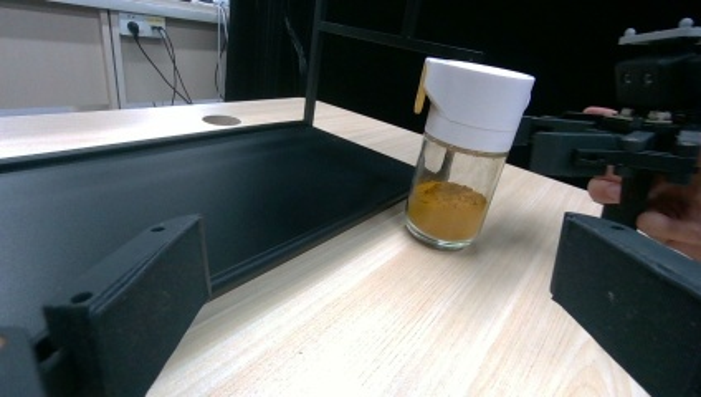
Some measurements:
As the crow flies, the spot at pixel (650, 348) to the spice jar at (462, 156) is 0.176 meters.
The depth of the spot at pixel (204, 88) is 1.751 meters.
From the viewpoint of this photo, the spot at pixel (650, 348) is 0.075 meters away.
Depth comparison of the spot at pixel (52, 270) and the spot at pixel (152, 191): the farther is the spot at pixel (152, 191).
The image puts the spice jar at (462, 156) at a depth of 0.240 meters.
